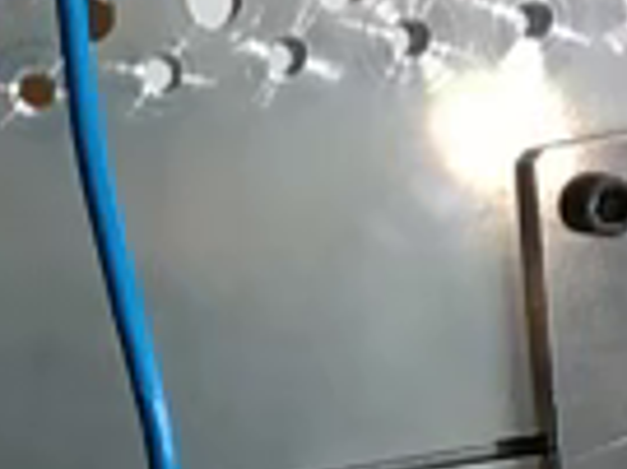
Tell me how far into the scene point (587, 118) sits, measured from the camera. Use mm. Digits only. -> 238
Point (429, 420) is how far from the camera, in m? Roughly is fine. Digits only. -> 0.24
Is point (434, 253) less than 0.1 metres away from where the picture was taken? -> nope
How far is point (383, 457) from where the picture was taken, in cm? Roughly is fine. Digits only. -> 24
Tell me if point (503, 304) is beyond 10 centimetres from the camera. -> yep
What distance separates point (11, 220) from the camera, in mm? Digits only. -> 220
